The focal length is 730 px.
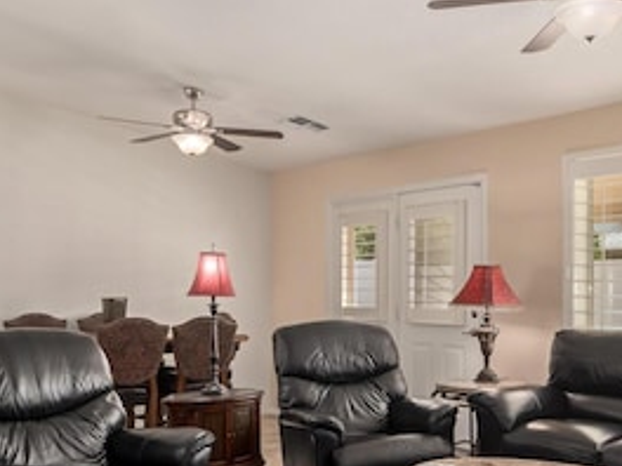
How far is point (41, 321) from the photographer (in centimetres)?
633

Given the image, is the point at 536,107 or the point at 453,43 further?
the point at 536,107

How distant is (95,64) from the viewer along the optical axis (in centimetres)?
565

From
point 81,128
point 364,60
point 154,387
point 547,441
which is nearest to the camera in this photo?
point 547,441

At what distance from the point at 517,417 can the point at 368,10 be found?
2.42m

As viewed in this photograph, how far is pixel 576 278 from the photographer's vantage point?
497 cm

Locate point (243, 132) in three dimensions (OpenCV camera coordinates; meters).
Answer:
(-0.44, -0.69, 5.24)

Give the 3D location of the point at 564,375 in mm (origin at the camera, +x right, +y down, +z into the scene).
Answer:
(1590, 892, 4354)

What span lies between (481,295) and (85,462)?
8.84 ft

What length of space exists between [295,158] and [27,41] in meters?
2.85

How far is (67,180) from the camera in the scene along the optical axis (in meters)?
7.00

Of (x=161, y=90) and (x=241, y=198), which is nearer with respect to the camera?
(x=161, y=90)

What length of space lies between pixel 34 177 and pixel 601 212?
15.9 ft

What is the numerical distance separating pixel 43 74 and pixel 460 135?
332cm

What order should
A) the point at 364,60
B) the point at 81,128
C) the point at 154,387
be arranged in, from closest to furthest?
the point at 364,60
the point at 154,387
the point at 81,128

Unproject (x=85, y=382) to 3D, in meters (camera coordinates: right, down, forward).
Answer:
(-1.06, 0.73, 3.66)

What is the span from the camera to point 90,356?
3.75 metres

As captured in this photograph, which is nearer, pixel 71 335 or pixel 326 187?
pixel 71 335

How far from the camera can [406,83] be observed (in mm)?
5096

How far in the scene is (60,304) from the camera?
22.7 ft

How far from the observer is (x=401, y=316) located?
646 cm

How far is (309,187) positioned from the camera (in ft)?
25.1

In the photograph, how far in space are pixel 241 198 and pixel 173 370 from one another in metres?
2.44
